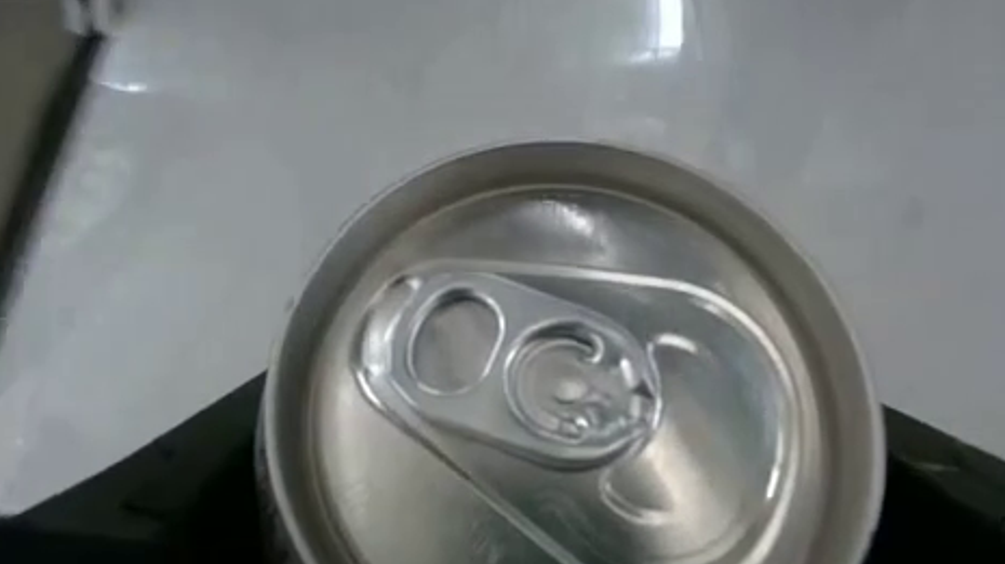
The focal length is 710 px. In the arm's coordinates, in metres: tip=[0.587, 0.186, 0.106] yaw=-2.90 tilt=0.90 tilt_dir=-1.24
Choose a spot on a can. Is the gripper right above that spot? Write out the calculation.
Can: pixel (571, 452)
Spot straight below the gripper: (542, 401)
Error right in the image ≈ 0.003 m
Error up in the image ≈ -0.020 m
Image right, in the arm's axes = (cos(yaw), sin(yaw)) = (cos(-2.90), sin(-2.90)) = (-0.971, -0.239)
Image up, in the arm's axes = (-sin(yaw), cos(yaw)) = (0.239, -0.971)
Move = error right × image right + error up × image up = 0.003 × (-0.971, -0.239) + (-0.020) × (0.239, -0.971) = (-0.008, 0.019) m
Target = tip + move = (0.587, 0.186) + (-0.008, 0.019) = (0.579, 0.205) m
Distance to move = √((-0.008)² + 0.019²) = 0.021 m
Lined up (within 0.02 m)? 0.021 ≥ 0.02, so no
